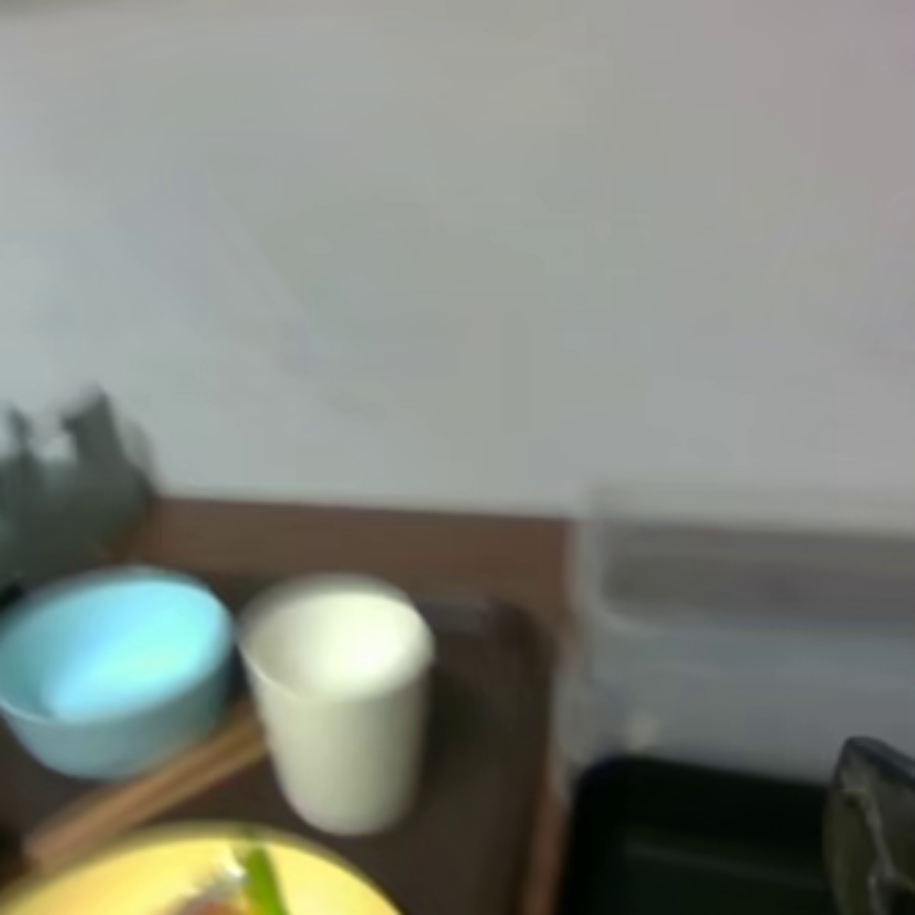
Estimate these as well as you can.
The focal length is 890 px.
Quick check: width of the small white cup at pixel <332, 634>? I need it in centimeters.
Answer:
6.7 centimeters
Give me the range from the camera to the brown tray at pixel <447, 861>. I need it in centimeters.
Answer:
36.4 centimeters
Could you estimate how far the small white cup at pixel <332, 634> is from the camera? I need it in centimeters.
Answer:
39.8 centimeters
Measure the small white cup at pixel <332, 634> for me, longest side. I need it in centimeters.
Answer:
11.0 centimeters
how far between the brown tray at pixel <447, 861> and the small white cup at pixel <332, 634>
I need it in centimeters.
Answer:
10.6 centimeters
